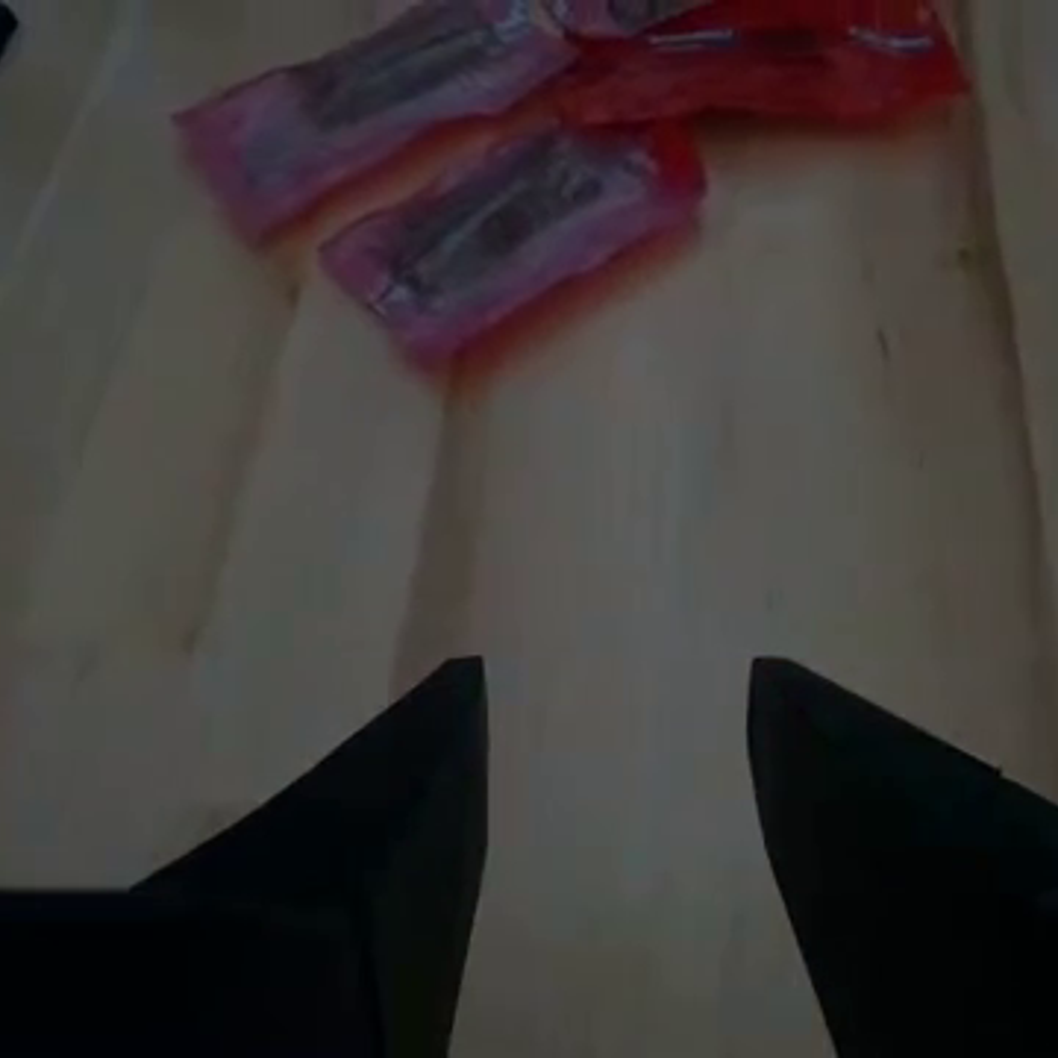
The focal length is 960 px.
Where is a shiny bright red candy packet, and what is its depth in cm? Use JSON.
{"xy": [833, 60], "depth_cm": 26.9}
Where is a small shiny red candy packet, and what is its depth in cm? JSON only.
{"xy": [539, 210], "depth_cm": 25.5}
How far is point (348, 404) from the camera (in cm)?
24.1
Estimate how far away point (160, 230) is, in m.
0.28
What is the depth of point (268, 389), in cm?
24.6
